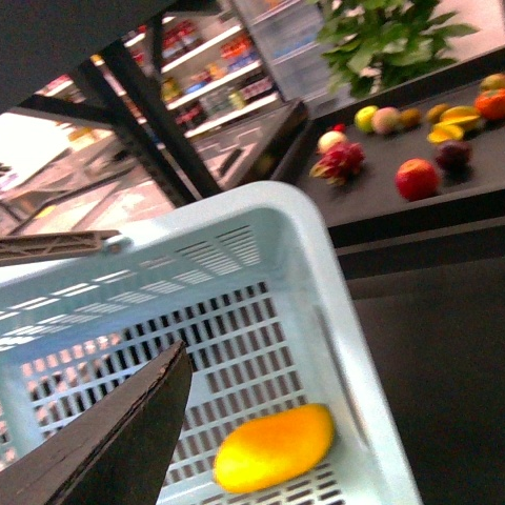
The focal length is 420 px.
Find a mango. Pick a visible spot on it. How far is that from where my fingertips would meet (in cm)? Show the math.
Where the fingertips would meet: at (349, 351), depth ≈ 10.0 cm
Mango: at (275, 447), depth ≈ 38.7 cm
Forward = object depth − fingertip depth = 38.7 − 10.0 = 28.7 cm
Right of the fingertips ≈ -4.7 cm
Down from the fingertips ≈ 15.4 cm
Total distance = √(forward² + right² + down²) = √(28.7² + (-4.7)² + 15.4²) = 32.9 cm
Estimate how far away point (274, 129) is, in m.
1.352
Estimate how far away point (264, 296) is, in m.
0.443
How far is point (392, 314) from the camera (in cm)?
73.8
